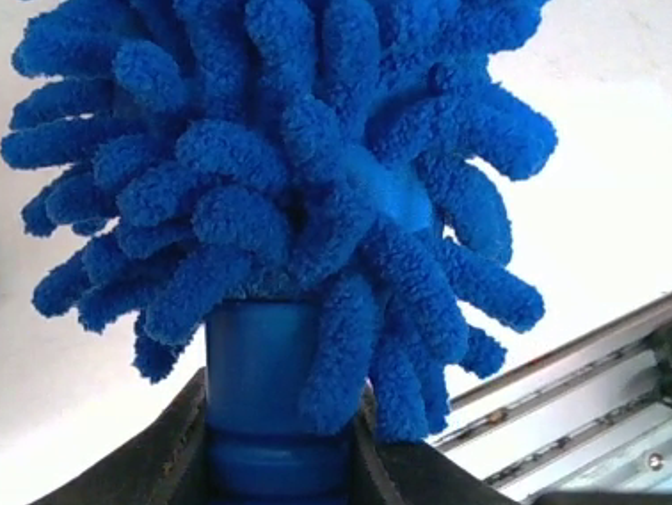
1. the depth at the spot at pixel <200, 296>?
Roughly 99 millimetres from the viewpoint.
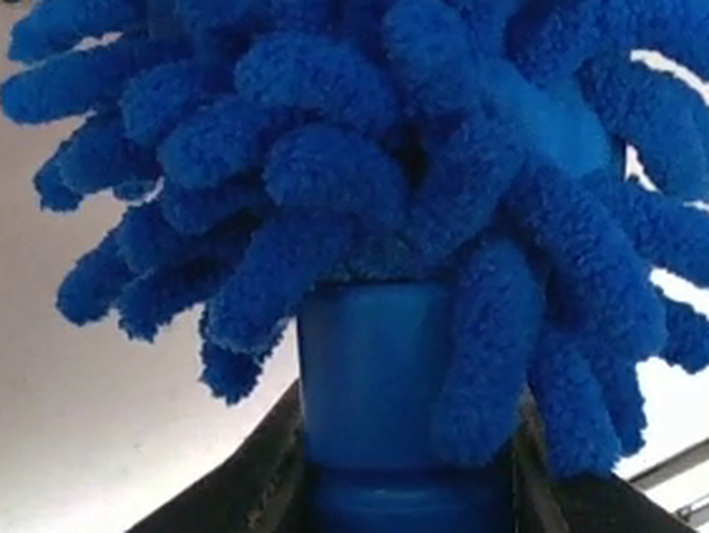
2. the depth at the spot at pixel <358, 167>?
Roughly 101 millimetres from the viewpoint.
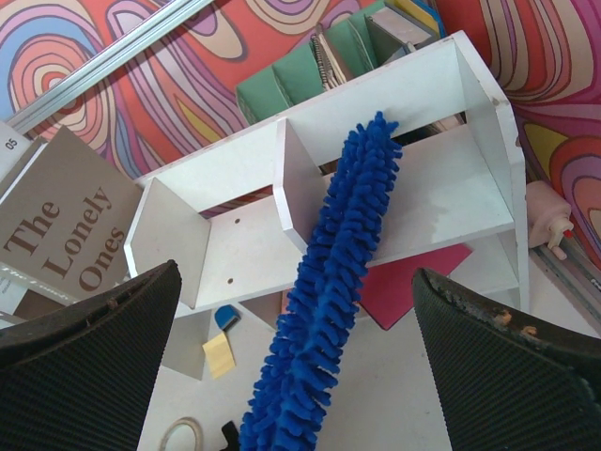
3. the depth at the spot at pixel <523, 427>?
Roughly 77 millimetres from the viewpoint.
